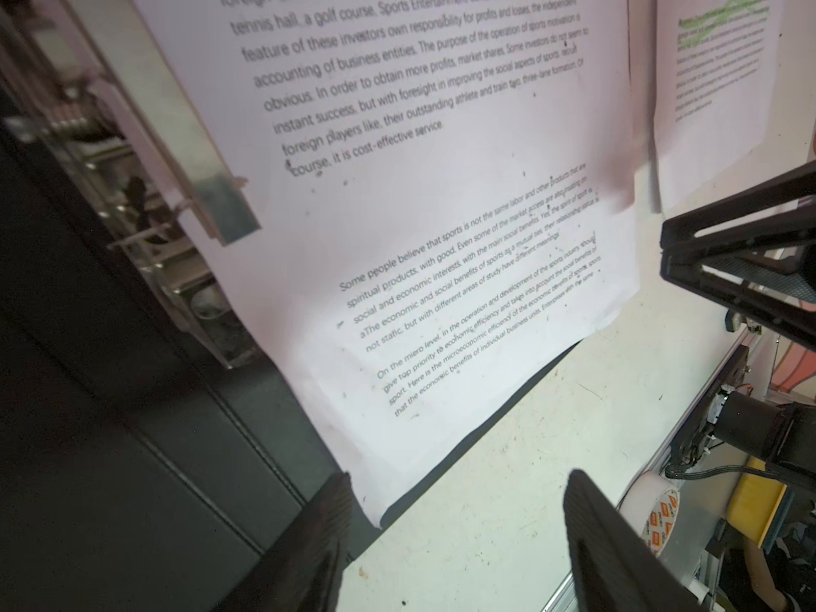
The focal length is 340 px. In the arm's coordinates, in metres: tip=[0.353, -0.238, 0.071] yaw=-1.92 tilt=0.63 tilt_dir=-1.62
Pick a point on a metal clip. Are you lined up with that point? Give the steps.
Metal clip: pixel (215, 212)
Going straight down, the gripper lands at: (367, 400)
Error right in the image: about -0.041 m
Error up in the image: about 0.071 m
Image right, in the arm's axes = (cos(yaw), sin(yaw)) = (cos(-1.92), sin(-1.92)) = (-0.342, -0.940)
Image up, in the arm's axes = (-sin(yaw), cos(yaw)) = (0.940, -0.342)
Move = error right * image right + error up * image up = -0.041 * (-0.342, -0.940) + 0.071 * (0.940, -0.342) = (0.081, 0.014) m
Target = tip + move = (0.353, -0.238) + (0.081, 0.014) = (0.434, -0.224) m
Distance to move = sqrt(0.081^2 + 0.014^2) = 0.082 m
Lined up (within 0.02 m)? 0.082 >= 0.02, so no
